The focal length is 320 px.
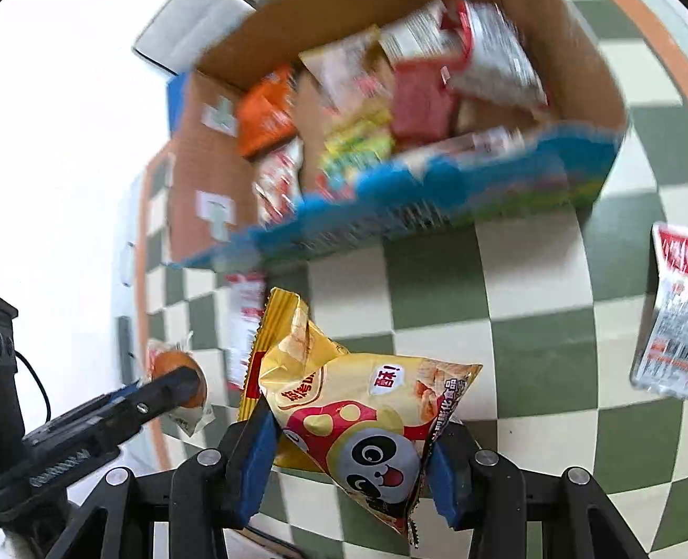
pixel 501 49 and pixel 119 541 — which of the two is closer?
pixel 119 541

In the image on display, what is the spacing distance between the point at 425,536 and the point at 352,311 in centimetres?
21.5

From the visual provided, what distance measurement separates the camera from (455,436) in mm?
84

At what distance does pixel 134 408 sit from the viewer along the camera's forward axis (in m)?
0.137

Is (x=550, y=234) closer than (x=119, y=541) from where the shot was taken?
No

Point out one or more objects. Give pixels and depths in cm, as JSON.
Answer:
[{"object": "yellow panda snack bag", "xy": [365, 396], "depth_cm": 9.5}, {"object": "open cardboard box", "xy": [585, 165], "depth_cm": 11.9}]

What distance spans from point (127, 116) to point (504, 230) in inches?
41.27

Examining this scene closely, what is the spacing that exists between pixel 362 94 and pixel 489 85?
0.393ft

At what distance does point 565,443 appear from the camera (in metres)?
0.168

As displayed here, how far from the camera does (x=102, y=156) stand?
0.673 m

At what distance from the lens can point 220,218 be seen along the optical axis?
1.011ft

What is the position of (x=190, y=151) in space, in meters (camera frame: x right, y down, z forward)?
(-0.155, -0.133, 0.287)

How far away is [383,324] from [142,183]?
0.631 metres

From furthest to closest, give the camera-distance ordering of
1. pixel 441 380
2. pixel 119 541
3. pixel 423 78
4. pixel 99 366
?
pixel 99 366 > pixel 423 78 > pixel 441 380 > pixel 119 541

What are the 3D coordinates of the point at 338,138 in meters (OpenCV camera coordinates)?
(-0.006, -0.132, 0.285)

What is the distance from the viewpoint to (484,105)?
216 millimetres

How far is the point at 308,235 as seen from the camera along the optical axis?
21.3cm

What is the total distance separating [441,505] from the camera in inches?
2.69
